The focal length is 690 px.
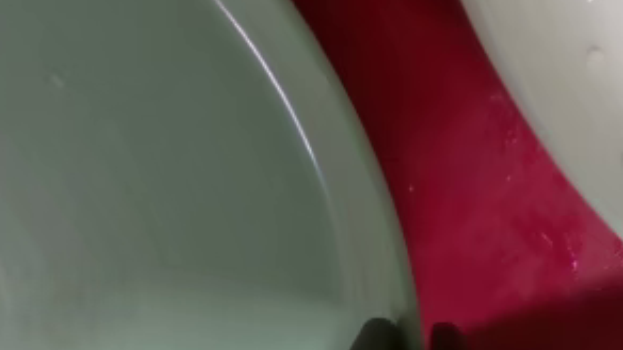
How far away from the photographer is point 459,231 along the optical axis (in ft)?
0.345

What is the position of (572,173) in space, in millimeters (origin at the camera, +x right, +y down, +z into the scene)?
(31, 0, 79)

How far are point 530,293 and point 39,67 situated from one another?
80 mm

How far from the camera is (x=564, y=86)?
82 millimetres

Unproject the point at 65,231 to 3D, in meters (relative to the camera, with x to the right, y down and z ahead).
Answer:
(-0.038, 0.008, 0.115)

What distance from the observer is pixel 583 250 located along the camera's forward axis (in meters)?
0.101

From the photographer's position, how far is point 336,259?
10.6cm

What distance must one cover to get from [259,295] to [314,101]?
3.2 cm

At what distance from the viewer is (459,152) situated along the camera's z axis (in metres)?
0.101

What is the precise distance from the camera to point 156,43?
99 mm

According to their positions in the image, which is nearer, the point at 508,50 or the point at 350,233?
the point at 508,50

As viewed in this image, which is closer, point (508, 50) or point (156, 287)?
point (508, 50)

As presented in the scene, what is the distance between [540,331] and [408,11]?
5.4cm

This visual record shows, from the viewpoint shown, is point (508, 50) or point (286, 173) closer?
point (508, 50)

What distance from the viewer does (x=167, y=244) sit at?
11.1 centimetres

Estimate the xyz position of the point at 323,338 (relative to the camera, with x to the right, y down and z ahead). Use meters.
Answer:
(0.002, 0.025, 0.111)

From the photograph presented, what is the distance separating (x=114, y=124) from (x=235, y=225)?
0.90 inches

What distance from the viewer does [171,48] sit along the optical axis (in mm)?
99

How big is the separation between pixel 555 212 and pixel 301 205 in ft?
0.124

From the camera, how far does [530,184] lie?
10.0 centimetres
